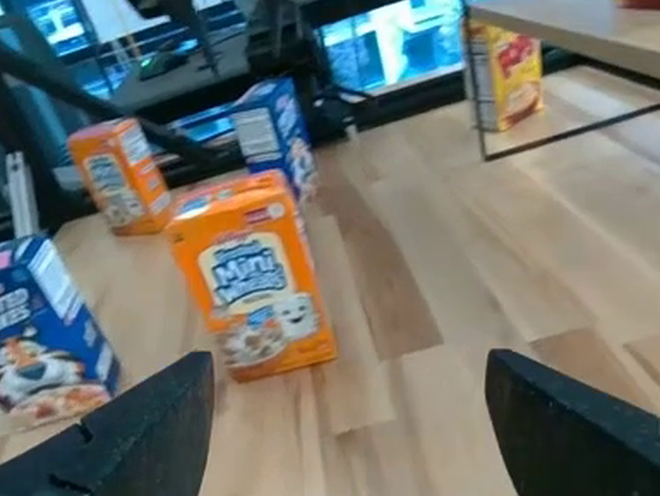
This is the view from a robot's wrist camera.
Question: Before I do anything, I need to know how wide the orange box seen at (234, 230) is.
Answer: Approx. 0.076 m.

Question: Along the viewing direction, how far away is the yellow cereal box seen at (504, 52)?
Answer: Approx. 0.556 m.

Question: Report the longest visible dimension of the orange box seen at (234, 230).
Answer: Approx. 0.126 m.

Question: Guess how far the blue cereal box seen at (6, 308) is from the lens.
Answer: Approx. 0.345 m.

